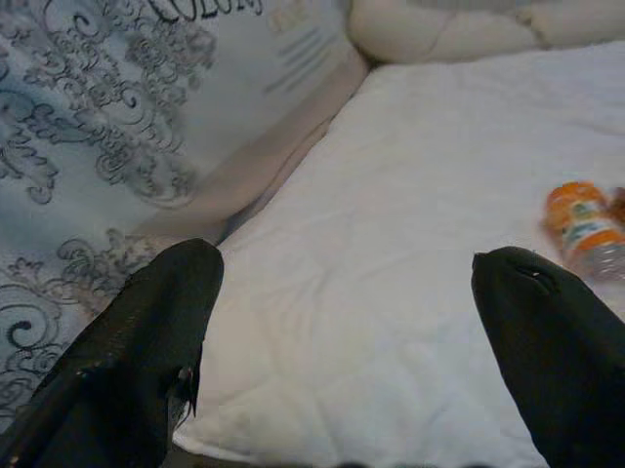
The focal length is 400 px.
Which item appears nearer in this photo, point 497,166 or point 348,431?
point 348,431

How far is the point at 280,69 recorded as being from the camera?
734 mm

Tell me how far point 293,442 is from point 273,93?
1.869 feet

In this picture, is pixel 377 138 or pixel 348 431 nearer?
pixel 348 431

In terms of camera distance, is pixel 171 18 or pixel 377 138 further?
pixel 377 138

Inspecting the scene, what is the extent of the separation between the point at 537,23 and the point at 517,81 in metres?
0.317

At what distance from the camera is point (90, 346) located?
6.1cm

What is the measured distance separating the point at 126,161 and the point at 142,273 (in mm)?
383

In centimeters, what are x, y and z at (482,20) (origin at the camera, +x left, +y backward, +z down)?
(-46.2, -109.0, -58.9)

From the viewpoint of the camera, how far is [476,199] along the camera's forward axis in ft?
1.756

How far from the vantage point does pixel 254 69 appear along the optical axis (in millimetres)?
659

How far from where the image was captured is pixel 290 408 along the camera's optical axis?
34.8cm

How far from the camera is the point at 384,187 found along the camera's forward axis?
59.8cm

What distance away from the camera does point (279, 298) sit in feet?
1.417

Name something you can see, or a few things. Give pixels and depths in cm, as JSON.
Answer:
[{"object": "bottle", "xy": [584, 229], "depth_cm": 38.9}]

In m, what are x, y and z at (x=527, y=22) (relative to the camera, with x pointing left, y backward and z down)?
(-0.583, -1.086, -0.582)

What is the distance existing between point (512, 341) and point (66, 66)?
17.45 inches

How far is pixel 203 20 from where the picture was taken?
1.823 ft
